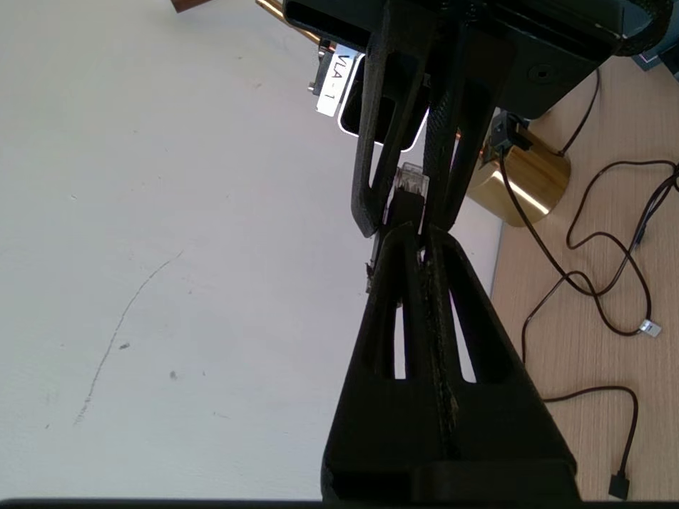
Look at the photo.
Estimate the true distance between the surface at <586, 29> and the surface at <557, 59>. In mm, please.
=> 13 mm
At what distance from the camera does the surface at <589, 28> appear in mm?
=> 152 mm
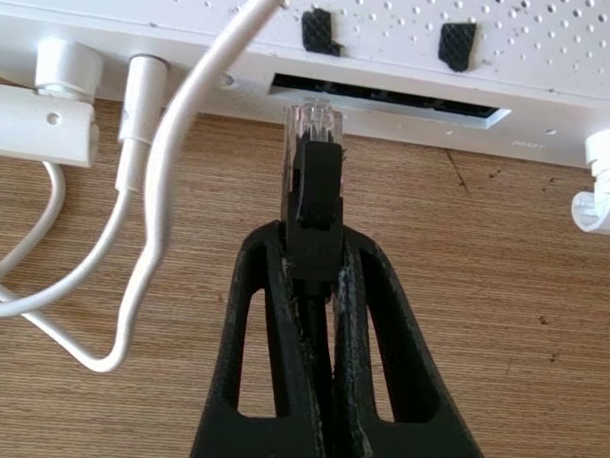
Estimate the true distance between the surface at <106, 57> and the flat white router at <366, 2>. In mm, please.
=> 60 mm
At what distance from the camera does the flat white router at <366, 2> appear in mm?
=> 135 mm
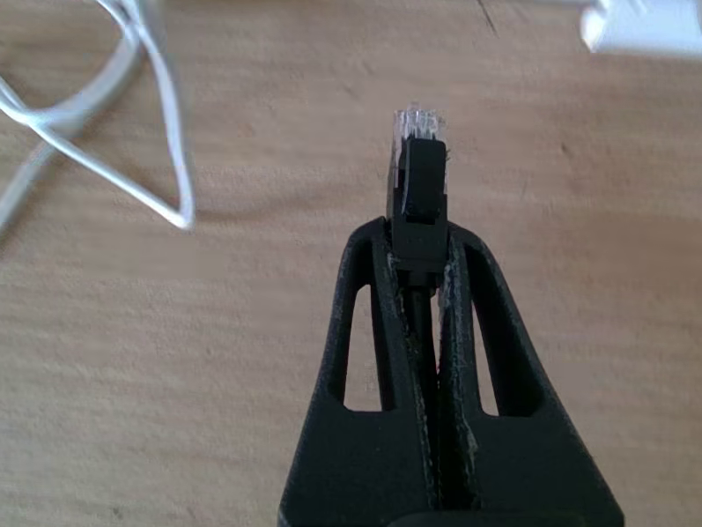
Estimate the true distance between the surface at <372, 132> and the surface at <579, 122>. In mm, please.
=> 59 mm
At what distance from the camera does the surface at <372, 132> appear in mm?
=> 165 mm
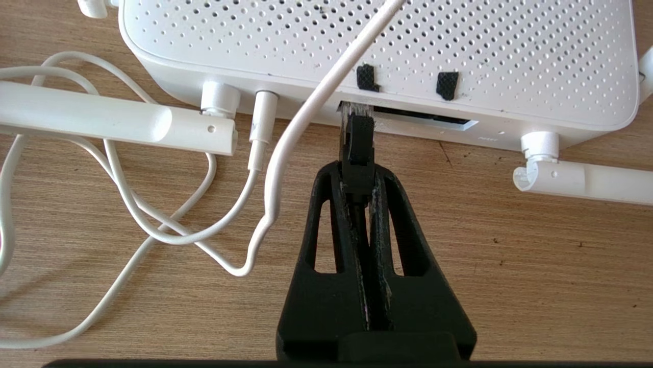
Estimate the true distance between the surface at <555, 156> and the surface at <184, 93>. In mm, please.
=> 159 mm
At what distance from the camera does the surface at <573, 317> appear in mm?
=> 161 mm
